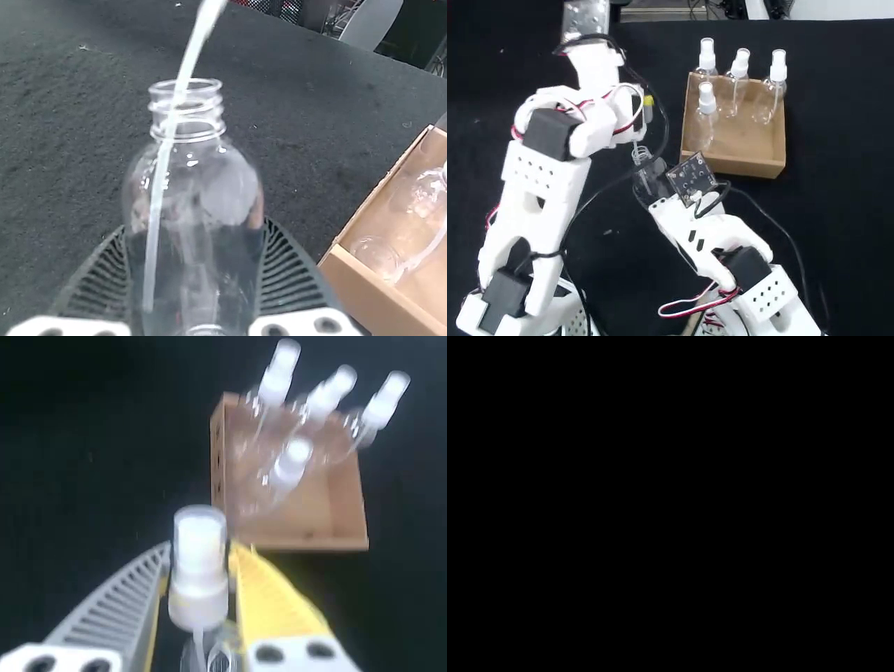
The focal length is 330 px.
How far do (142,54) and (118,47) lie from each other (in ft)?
0.097

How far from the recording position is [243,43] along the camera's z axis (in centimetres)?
42.0

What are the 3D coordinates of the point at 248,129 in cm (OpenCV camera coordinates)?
(2.5, -3.8, 33.1)

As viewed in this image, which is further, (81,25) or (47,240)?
(81,25)

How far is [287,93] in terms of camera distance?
368 millimetres

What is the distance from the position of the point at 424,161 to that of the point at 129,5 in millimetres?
387

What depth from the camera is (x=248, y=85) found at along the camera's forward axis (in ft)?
1.218

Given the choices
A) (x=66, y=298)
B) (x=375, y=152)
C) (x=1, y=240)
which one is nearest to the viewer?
(x=66, y=298)

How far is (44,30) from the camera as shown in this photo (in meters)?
0.389

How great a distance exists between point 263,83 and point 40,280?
28.4 centimetres

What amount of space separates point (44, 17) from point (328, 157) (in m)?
0.376

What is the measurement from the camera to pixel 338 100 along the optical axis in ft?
1.199

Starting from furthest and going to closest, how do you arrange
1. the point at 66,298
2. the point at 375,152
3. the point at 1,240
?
the point at 375,152 → the point at 1,240 → the point at 66,298

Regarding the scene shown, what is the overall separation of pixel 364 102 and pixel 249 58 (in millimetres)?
139

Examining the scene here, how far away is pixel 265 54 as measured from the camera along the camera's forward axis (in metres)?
0.410

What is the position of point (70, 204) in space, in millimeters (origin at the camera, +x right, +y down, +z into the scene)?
(-120, 29, 260)

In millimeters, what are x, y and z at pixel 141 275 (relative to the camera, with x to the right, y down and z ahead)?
(-31, 40, 126)

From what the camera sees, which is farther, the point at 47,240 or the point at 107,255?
the point at 47,240

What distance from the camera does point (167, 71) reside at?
14.20 inches

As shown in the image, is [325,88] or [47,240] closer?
[47,240]

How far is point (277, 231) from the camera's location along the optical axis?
133 mm

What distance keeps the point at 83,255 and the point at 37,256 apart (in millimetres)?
32

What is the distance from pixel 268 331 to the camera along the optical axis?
96 millimetres
